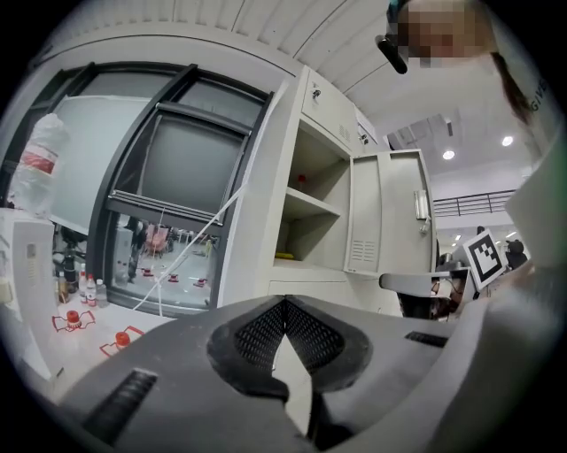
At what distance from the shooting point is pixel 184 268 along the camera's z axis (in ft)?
2.797

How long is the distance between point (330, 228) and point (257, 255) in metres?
0.331

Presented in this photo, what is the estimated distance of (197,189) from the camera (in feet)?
2.835

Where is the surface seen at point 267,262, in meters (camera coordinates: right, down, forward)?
(-0.034, 0.073, 0.258)

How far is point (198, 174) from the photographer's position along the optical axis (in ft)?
2.867

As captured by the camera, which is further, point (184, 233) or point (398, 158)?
point (184, 233)

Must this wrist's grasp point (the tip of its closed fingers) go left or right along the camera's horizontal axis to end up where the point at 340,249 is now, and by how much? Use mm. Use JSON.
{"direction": "right", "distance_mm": 185}

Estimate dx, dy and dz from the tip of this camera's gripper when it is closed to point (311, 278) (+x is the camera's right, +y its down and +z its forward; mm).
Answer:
(58, 76, 200)

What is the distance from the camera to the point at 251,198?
46.0 centimetres

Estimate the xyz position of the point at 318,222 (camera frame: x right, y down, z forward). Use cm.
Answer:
(14.7, -1.3, 56.5)

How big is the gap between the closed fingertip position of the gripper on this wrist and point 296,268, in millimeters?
190

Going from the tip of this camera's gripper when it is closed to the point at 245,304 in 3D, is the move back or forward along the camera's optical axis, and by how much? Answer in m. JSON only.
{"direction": "back", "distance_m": 0.020}

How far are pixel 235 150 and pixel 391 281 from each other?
124.8cm

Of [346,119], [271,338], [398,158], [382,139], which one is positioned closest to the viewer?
[271,338]

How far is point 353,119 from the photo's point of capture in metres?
0.513

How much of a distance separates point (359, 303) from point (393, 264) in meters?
0.217

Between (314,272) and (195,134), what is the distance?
1.309 meters

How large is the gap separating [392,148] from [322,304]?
5.554 m

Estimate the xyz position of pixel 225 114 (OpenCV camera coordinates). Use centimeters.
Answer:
(-58.8, -111.0, 103.8)

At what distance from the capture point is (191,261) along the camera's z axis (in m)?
0.876

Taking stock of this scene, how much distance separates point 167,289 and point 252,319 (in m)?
1.248

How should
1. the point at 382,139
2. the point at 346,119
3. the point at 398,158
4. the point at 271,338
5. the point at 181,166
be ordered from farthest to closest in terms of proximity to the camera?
the point at 181,166 > the point at 382,139 > the point at 346,119 > the point at 398,158 > the point at 271,338

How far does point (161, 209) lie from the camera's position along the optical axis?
26.22 inches

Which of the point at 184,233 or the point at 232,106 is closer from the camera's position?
the point at 184,233

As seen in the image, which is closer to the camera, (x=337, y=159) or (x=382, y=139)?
(x=337, y=159)

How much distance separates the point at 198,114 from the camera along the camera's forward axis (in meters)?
0.766

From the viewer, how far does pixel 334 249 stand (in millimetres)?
460
